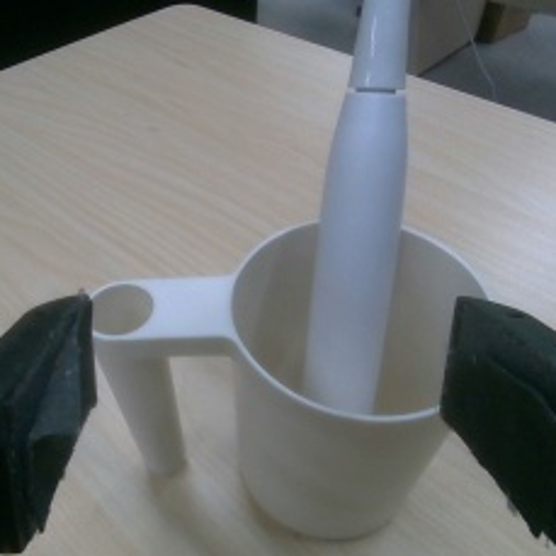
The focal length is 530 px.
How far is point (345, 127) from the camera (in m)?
0.146
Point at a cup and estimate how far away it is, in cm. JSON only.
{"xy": [333, 464], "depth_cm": 14.7}
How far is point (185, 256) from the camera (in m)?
0.308
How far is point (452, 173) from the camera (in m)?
0.353
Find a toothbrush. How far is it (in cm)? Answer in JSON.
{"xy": [365, 178], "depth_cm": 14.6}
